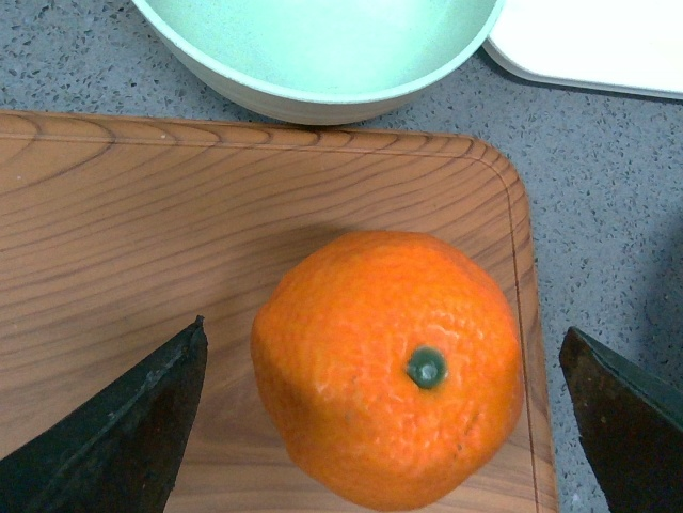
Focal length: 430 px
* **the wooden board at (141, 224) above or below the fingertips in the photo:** above
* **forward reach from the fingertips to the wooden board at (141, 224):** 2.4 inches
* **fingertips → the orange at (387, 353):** 0.5 inches
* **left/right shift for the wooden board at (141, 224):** 3.2 inches to the left
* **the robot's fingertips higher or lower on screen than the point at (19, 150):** lower
